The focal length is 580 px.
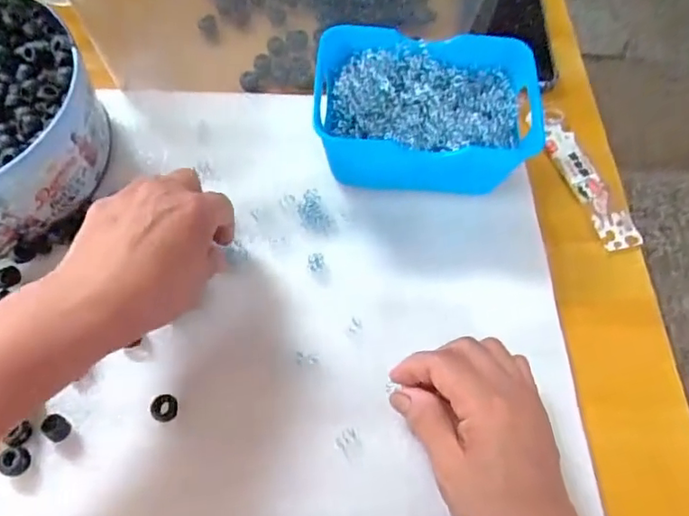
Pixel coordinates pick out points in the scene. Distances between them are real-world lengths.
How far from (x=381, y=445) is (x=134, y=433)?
0.475ft

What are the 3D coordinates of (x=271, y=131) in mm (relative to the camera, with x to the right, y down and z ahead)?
(-58, -101, 458)

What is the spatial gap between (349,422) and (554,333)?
147 mm

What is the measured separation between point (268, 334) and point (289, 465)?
8.1 centimetres

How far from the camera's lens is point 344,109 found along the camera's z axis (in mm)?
405

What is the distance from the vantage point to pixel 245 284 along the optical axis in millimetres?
384

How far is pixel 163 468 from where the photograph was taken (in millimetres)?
335

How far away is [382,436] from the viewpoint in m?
0.341

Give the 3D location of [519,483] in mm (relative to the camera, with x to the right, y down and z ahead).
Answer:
(86, 111, 283)

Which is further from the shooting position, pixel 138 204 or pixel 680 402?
pixel 680 402

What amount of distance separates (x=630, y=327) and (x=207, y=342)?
0.290 m

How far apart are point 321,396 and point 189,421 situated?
0.262 feet

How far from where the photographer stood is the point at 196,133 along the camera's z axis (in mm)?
459

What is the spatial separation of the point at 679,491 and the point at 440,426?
0.580ft

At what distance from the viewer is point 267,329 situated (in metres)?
0.370

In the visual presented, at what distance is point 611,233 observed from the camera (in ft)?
1.379

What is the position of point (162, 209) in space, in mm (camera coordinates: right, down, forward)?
(-96, -26, 305)

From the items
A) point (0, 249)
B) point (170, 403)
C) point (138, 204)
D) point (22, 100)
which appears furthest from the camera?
point (22, 100)

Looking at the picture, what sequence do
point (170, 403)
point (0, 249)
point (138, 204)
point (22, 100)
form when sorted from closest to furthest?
point (138, 204), point (170, 403), point (0, 249), point (22, 100)

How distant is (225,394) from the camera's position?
0.352 metres

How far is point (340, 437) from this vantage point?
34.3 cm

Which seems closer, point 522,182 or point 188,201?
point 188,201

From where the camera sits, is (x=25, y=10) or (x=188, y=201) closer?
(x=188, y=201)
